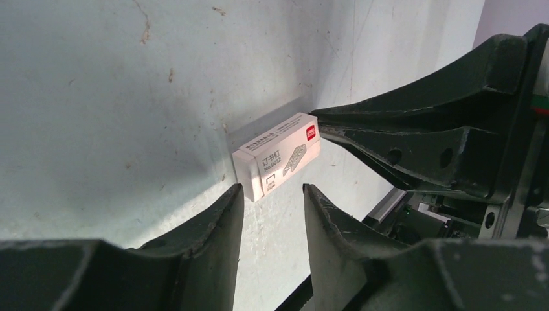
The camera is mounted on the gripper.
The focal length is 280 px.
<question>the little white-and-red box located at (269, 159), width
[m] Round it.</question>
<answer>Something like 0.03 metres.</answer>
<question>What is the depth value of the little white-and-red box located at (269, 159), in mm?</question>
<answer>156 millimetres.</answer>
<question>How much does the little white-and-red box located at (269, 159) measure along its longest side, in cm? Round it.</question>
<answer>I'd guess 6 centimetres.</answer>
